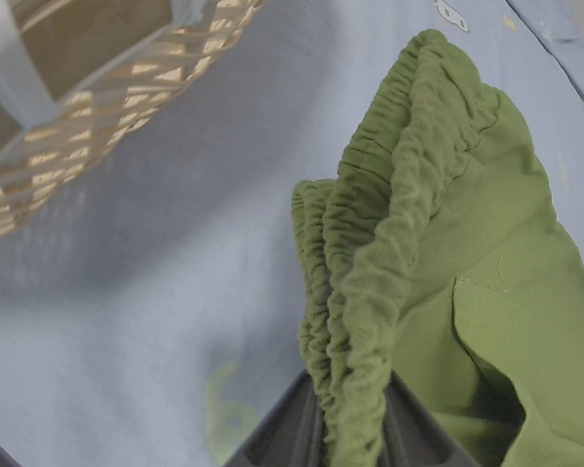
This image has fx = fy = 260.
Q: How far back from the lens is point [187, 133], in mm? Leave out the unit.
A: 101
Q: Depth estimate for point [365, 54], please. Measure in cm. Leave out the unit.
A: 13.3
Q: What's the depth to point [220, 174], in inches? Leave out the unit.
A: 4.1
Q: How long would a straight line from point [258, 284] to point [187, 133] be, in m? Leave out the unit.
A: 0.066
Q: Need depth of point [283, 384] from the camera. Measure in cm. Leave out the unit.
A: 10.0
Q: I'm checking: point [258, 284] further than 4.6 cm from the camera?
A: yes
